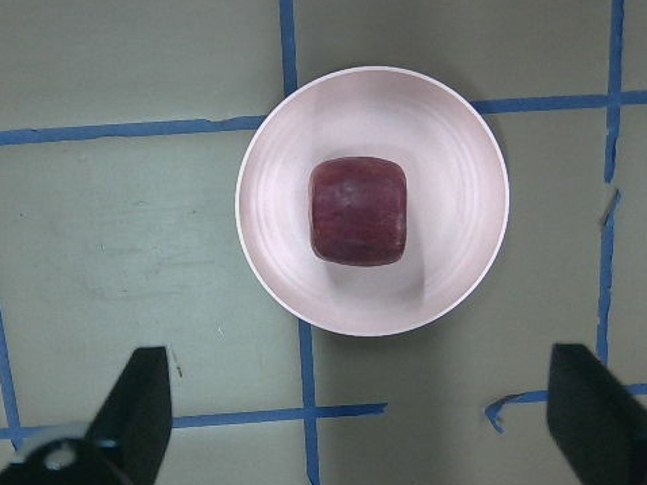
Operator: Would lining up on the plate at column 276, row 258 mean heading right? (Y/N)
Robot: N
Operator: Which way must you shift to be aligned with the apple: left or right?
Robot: Right
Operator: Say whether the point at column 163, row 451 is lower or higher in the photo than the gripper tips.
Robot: Lower
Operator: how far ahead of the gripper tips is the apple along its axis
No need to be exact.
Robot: 10 inches
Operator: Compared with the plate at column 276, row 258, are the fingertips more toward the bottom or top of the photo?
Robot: Bottom
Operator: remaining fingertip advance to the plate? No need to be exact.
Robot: 12 inches
